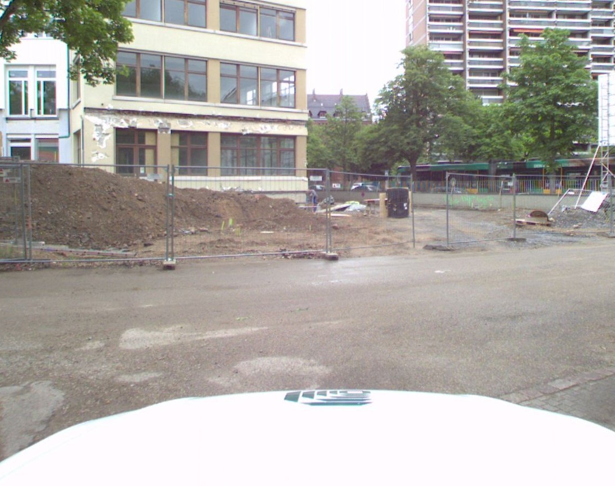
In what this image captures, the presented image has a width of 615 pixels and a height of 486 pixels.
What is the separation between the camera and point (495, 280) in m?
8.97

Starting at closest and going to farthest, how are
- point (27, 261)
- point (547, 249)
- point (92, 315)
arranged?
point (92, 315)
point (27, 261)
point (547, 249)

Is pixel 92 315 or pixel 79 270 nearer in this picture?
pixel 92 315

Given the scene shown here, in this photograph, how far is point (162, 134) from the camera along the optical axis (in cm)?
2903

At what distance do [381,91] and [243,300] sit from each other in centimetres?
4132

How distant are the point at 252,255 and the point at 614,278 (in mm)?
7362

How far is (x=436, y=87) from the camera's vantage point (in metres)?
40.6

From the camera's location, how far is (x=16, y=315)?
6.74 metres

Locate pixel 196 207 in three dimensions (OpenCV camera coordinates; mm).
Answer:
(-4146, -1330, 19854)

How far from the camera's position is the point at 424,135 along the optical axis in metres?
42.0

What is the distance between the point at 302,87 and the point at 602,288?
90.2ft

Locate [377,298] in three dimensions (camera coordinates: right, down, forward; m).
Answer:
(1.00, 0.77, 7.61)

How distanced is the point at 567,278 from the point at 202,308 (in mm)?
6065

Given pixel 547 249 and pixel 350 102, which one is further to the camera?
pixel 350 102

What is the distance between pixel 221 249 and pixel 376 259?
387 centimetres

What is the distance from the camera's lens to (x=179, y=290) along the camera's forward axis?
8.44m

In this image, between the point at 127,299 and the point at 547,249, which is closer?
the point at 127,299

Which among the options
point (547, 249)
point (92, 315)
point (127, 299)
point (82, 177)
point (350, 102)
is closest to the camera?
point (92, 315)

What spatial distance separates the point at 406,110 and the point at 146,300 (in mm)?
37064

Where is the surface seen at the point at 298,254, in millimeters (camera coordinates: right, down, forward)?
(-206, 230, 12208)

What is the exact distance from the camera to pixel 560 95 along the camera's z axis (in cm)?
3061

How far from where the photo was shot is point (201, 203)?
20.1 metres

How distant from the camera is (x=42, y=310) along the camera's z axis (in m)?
7.01
